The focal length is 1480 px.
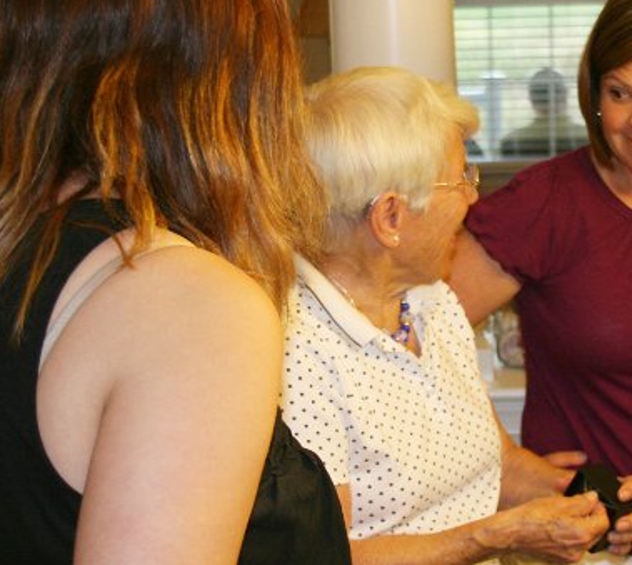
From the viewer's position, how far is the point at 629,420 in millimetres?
1976

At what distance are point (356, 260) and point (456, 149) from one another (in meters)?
0.18

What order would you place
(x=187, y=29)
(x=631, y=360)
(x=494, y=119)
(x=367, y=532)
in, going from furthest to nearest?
(x=494, y=119), (x=631, y=360), (x=367, y=532), (x=187, y=29)

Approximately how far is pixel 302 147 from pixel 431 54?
1.27m

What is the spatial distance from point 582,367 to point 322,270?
17.1 inches

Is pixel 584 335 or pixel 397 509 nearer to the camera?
pixel 397 509

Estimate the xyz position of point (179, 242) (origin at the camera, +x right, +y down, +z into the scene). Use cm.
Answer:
(-8, -2, 92)

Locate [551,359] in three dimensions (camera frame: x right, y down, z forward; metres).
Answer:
(0.32, 0.11, 2.03)

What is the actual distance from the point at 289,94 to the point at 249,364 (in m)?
0.23

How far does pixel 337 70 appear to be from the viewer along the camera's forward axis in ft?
7.50

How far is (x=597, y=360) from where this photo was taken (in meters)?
1.96

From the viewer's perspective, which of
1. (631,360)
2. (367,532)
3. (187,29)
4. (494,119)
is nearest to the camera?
(187,29)

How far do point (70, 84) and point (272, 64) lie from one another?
0.14 metres

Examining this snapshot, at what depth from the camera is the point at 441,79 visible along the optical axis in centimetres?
230

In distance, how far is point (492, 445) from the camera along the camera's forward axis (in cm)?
181

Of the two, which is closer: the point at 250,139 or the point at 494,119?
the point at 250,139

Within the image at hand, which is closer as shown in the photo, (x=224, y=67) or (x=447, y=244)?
(x=224, y=67)

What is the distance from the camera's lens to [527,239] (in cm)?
201

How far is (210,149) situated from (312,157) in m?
0.71

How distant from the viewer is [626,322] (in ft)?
6.38

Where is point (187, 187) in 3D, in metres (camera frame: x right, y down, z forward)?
(-0.08, -0.06, 0.97)

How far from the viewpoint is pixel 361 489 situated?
64.2 inches

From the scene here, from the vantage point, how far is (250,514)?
3.20 feet
